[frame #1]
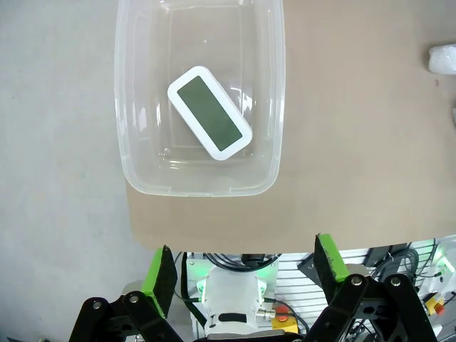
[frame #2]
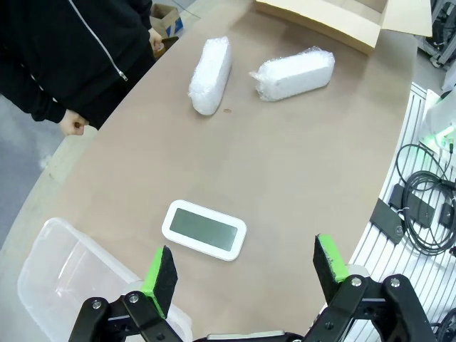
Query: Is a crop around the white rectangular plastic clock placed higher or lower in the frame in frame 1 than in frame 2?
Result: Higher.
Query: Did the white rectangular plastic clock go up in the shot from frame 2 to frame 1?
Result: Yes.
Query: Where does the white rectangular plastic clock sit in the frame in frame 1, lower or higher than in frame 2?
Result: Higher.
